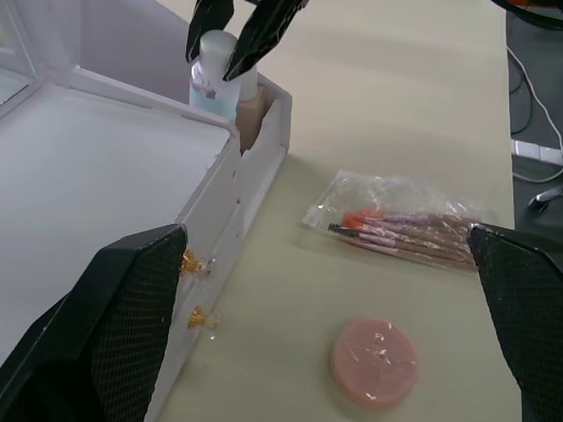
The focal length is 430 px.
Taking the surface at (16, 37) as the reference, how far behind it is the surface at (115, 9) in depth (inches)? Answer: 4.1
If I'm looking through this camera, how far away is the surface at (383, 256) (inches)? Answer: 13.0
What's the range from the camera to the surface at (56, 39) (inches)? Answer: 9.2
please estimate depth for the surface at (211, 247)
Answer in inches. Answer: 9.7
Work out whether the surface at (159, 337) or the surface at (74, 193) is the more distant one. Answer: surface at (74, 193)
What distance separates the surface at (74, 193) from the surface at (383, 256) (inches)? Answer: 8.7
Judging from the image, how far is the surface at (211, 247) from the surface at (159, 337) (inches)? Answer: 6.4
